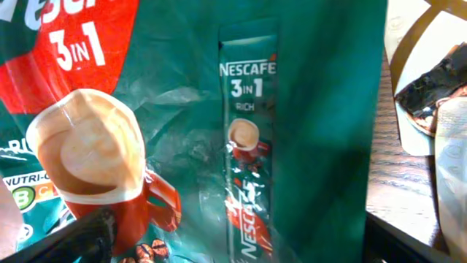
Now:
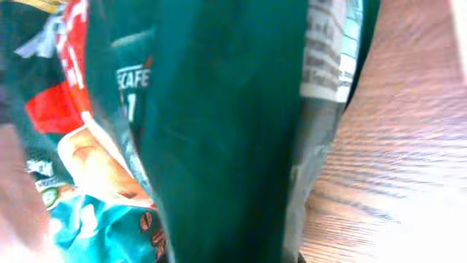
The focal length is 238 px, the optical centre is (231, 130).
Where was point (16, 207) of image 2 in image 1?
out of view
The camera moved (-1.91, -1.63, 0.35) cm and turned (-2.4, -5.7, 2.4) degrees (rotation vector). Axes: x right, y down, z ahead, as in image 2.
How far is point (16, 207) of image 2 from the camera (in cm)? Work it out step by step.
In image 1: out of view, so can't triangulate
Estimated depth ≈ 39.8 cm
